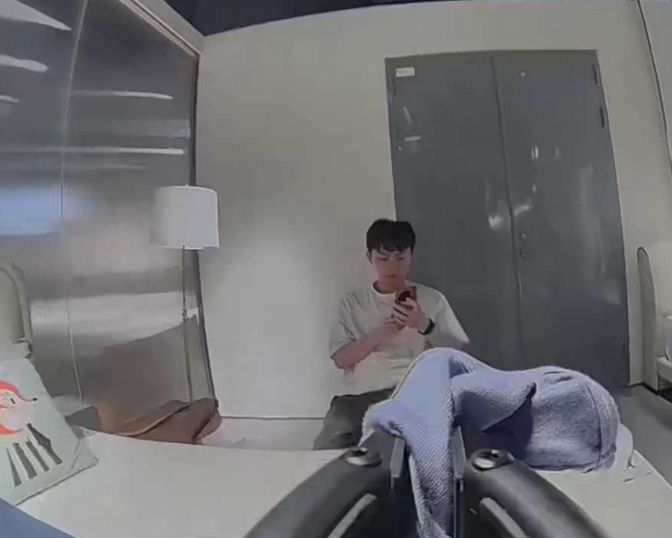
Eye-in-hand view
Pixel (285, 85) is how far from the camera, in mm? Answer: 2800 mm
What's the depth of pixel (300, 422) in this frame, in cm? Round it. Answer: 274 cm
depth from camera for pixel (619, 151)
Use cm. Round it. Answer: 231 cm
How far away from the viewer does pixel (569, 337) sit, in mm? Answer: 2440 mm
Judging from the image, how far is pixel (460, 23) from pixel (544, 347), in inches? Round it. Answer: 88 in
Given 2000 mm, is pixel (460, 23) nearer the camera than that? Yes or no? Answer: no
